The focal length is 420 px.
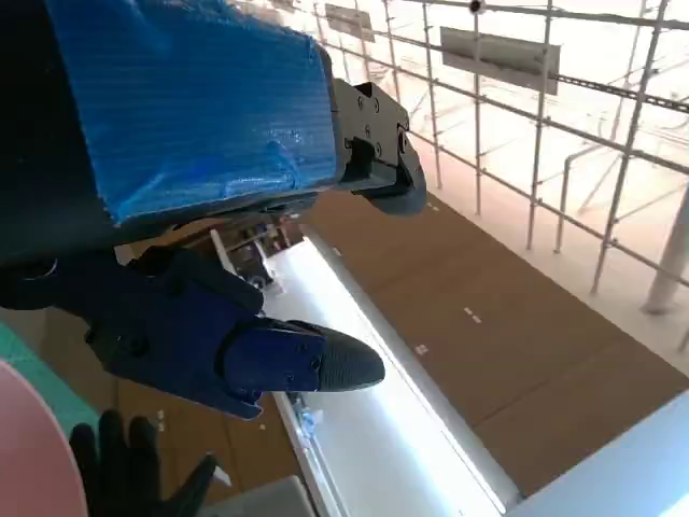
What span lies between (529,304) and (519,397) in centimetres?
56.4

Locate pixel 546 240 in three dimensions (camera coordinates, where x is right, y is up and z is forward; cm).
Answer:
(145.8, 14.7, 301.8)

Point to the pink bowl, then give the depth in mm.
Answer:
[32,442], 309 mm

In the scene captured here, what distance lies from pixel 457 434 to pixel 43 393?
1716mm

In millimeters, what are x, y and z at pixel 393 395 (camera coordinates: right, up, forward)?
(276, -740, 2319)

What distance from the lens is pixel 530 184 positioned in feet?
10.156

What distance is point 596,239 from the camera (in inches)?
107.79

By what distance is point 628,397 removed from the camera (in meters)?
1.766

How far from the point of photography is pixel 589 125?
250.7 cm

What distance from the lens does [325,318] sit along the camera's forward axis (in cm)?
291.3

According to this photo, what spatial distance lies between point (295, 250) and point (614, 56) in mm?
2510

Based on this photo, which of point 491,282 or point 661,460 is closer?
point 661,460

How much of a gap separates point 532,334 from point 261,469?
1436 mm

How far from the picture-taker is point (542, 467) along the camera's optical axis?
1652 millimetres

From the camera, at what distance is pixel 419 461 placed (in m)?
2.024

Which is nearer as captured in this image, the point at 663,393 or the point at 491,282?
the point at 663,393

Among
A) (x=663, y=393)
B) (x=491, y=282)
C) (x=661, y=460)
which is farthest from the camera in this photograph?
(x=491, y=282)

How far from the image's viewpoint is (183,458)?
1.931 m
